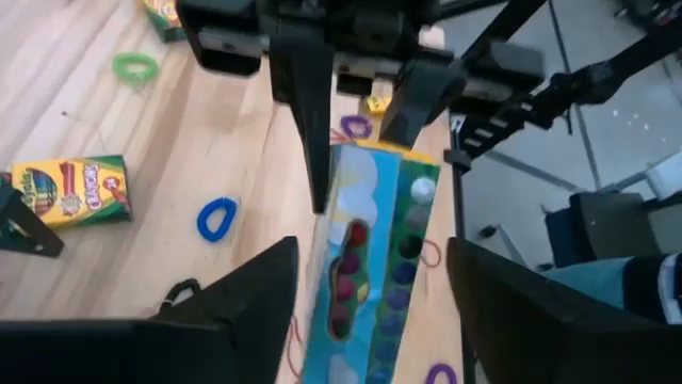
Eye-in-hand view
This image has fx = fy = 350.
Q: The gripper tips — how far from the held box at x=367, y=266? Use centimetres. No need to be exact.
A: Measured from the fingertips, the held box at x=367, y=266 is 1 cm away.
